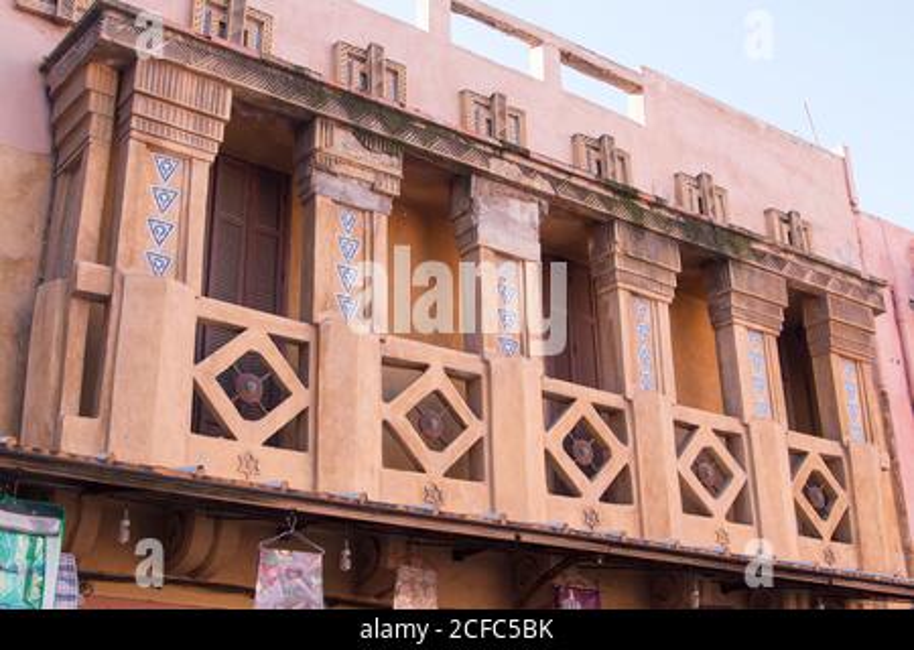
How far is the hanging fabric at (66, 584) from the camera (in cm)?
667.2
